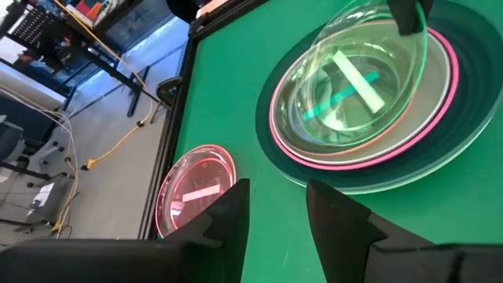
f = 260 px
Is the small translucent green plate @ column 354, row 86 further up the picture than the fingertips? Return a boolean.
True
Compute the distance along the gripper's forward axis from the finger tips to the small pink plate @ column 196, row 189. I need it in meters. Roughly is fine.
0.25
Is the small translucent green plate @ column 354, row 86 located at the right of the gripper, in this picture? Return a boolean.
True
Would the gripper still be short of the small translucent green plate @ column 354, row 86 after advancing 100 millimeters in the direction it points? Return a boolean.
True
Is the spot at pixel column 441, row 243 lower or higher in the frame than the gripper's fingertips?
Lower
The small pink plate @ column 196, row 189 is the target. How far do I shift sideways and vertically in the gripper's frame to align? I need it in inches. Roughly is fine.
left by 4, down by 6
